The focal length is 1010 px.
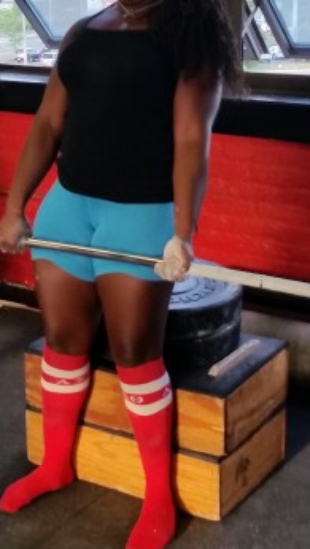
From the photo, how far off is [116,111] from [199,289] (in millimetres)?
578

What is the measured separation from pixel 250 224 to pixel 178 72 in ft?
3.97

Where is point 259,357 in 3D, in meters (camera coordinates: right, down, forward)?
(0.24, 0.19, 2.32)

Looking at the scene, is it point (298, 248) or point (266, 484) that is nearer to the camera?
point (266, 484)

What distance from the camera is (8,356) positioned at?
3.05 metres

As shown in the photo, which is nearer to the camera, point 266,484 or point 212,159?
point 266,484

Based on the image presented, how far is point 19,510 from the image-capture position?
221 centimetres

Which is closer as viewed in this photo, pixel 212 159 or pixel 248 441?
pixel 248 441

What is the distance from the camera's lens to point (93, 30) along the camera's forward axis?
195 centimetres

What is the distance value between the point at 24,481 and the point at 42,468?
5 cm

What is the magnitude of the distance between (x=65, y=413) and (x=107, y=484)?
0.72 feet

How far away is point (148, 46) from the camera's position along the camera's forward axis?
189 cm

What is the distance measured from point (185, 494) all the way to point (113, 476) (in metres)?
0.19

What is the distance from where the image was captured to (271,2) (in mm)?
3014

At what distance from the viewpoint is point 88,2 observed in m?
3.39

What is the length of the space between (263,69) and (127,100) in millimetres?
1258

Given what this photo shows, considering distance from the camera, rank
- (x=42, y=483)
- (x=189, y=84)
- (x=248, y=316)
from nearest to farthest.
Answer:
(x=189, y=84), (x=42, y=483), (x=248, y=316)

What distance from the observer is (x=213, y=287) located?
92.8 inches

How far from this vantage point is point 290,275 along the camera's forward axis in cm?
303

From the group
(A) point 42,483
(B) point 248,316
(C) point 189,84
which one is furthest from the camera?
(B) point 248,316

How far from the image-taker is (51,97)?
2.08 meters

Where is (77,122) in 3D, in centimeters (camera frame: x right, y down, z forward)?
(-15, -30, 198)

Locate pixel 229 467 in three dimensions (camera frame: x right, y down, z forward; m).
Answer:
(0.16, 0.41, 2.18)
